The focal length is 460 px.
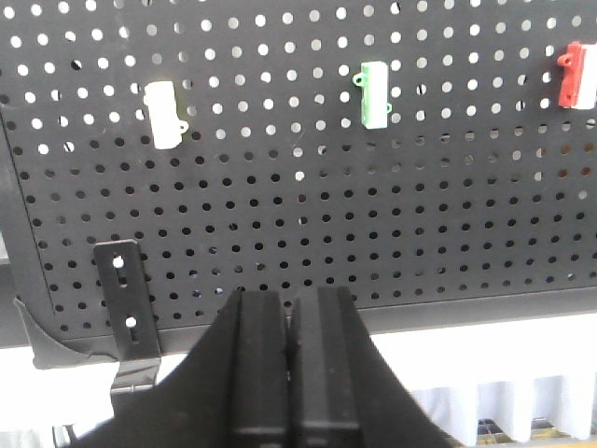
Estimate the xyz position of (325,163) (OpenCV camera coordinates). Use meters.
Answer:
(0.024, -0.027, 0.303)

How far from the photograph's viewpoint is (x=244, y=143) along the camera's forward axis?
11.72 inches

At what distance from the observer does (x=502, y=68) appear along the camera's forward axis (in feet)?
0.958

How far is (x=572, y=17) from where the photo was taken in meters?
0.286

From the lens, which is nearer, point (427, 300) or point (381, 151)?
point (381, 151)

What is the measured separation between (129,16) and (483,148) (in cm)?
23.8

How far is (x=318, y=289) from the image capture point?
0.107 metres

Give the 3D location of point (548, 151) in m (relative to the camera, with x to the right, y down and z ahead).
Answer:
(0.174, -0.035, 0.310)

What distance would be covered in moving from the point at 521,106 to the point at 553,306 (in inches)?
6.07

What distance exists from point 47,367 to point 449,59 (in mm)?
355

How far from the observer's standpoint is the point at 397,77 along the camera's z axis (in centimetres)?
28.9

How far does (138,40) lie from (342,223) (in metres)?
0.174

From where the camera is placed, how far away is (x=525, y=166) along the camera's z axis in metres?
0.312

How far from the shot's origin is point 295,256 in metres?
0.322

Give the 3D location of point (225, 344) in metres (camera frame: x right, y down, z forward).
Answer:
(-0.012, 0.026, 0.086)

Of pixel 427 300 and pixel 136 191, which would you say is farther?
pixel 427 300

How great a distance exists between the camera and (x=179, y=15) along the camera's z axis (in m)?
0.275

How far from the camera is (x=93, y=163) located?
0.981 feet

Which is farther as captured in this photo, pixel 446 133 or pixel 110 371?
pixel 110 371

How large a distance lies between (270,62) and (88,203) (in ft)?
0.498

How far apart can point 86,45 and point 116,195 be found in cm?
9.4
